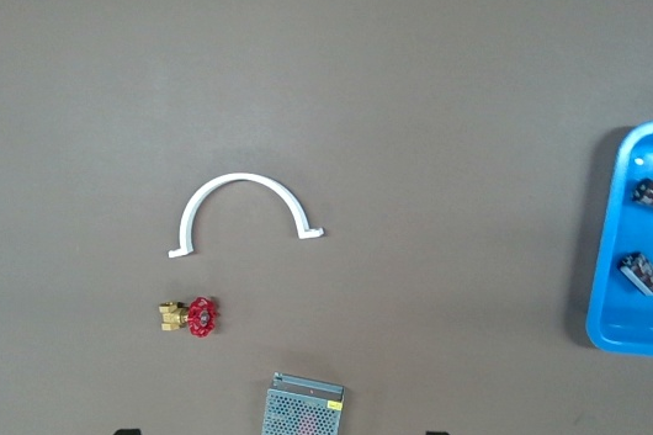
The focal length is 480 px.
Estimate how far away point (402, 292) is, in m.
0.61
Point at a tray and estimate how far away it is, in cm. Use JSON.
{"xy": [631, 322], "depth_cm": 58.1}
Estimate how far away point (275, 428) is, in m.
0.64
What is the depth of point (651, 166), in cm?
54.1
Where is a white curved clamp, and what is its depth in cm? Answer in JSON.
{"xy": [187, 222], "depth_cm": 61.0}
